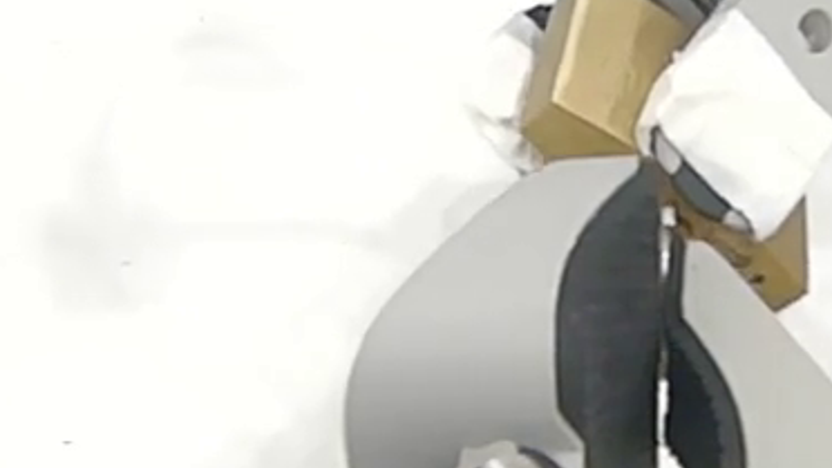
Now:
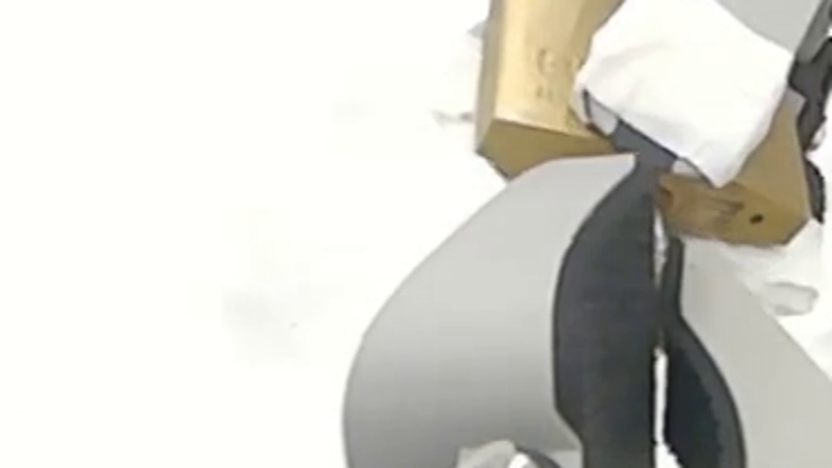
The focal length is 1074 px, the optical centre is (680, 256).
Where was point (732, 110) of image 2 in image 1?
[782, 169]
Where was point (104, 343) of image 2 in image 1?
out of view
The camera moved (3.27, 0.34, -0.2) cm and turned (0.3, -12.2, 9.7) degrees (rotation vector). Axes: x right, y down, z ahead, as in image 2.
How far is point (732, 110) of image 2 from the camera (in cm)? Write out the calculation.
In image 1: (782, 169)
Lens distortion: small
With the camera's turn undone = (782, 169) rotated by (-0.3, 12.2, -9.7) degrees = (1003, 135)
Shift in x = 1003 - 732 = 271 px
Pixels from centre = 1003 - 680 = 323 px
Depth = (focal length · move right - pixels from centre · move ahead) / shift = (1074 · 3.27 - 323 · (-0.2)) / 271 = (3511.98 - (-64.6)) / 271 = 3576.58 / 271 = 13.2 cm
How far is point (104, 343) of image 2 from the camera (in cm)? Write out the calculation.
In image 1: out of view, so can't triangulate
Depth by eye ≈ 32.2 cm
